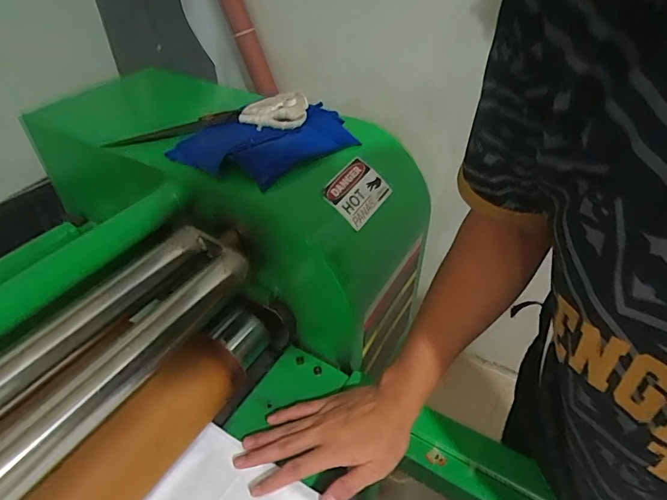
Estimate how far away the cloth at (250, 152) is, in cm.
61.2
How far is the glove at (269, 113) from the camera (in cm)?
64.6
